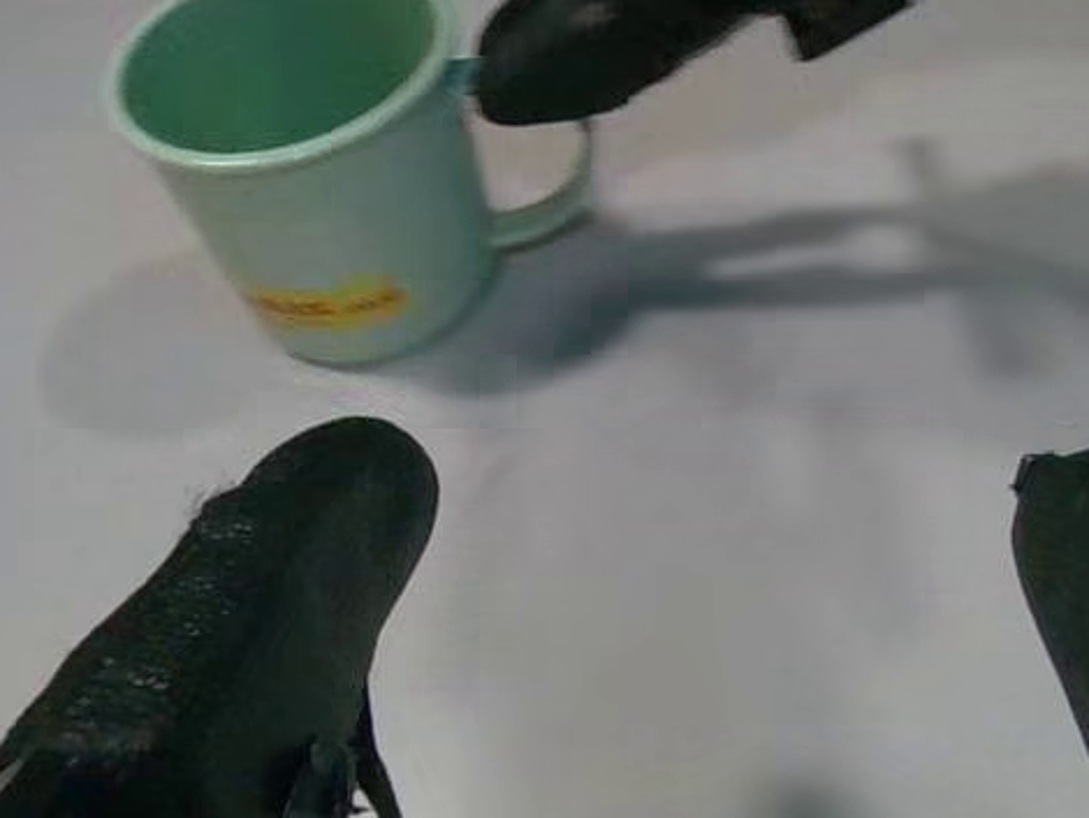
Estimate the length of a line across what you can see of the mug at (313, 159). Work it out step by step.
Real span ≈ 8.5 cm
Endpoints: (211, 252), (456, 31)
Span in pixels = √((456 - 211)² + (252 - 31)²) = 330 px
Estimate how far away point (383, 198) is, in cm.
23.4
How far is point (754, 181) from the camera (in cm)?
30.8
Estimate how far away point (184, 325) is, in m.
0.29
